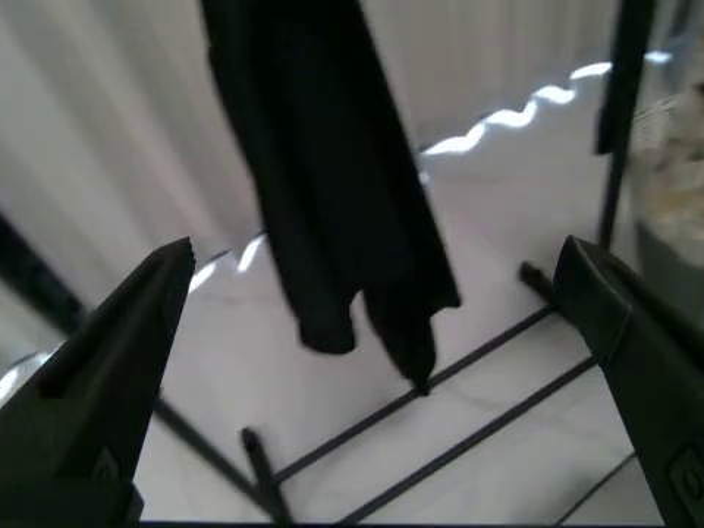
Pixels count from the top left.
point column 481, row 137 depth estimate: 156 cm
viewer distance to point column 169, row 125: 108 cm
point column 481, row 137 distance from point column 497, row 478: 108 cm
point column 216, row 352 ↔ point column 135, row 245 distance: 35 cm
3D distance between point column 499, row 446 and point column 169, row 125: 97 cm
point column 216, row 352 range from camera: 118 cm
